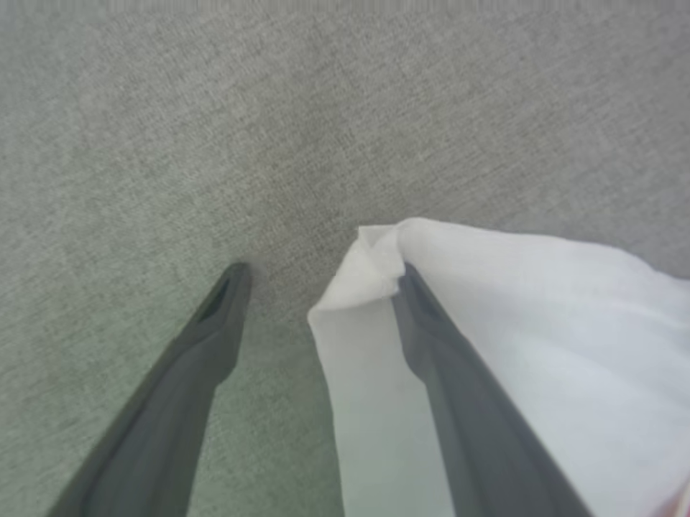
how far the spot at pixel (129, 141) from the spot at pixel (295, 464)
Use inches. Just the number.

3.9

What distance is there between the spot at pixel (439, 178) and the spot at pixel (623, 199) in inches? Just the number.

2.0

Quick one: depth of the spot at pixel (623, 199) in inches? Just the number.

3.7

